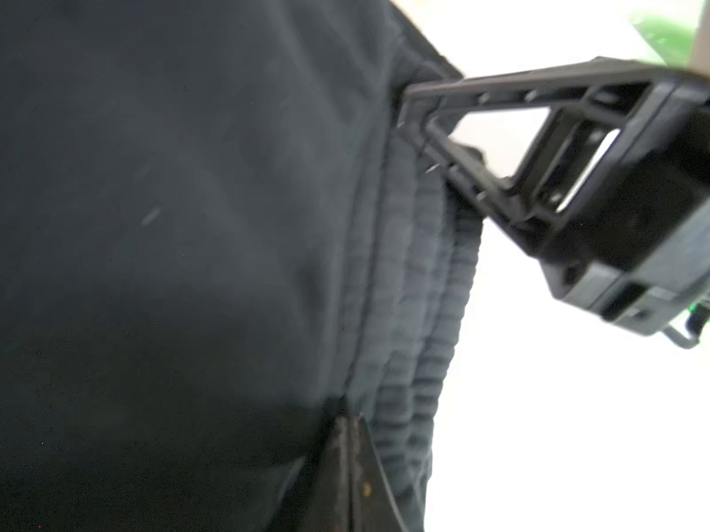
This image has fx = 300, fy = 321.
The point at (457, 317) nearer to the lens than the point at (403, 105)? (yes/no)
No.
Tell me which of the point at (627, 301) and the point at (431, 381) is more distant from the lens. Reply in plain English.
Farther: the point at (431, 381)
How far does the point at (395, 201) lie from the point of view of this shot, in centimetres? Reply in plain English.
Somewhere near 12.0 centimetres.
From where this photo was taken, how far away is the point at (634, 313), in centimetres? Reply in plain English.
It's 10.2 centimetres away.
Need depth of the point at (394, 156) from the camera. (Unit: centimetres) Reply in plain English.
The depth is 12.4 centimetres.
